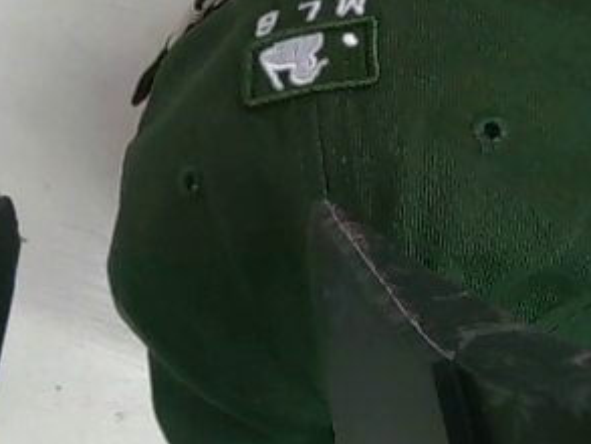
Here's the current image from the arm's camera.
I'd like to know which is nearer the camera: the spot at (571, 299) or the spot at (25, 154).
spot at (571, 299)
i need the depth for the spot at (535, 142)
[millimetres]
169
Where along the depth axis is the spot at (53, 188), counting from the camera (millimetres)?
386
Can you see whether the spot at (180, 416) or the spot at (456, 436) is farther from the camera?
spot at (180, 416)
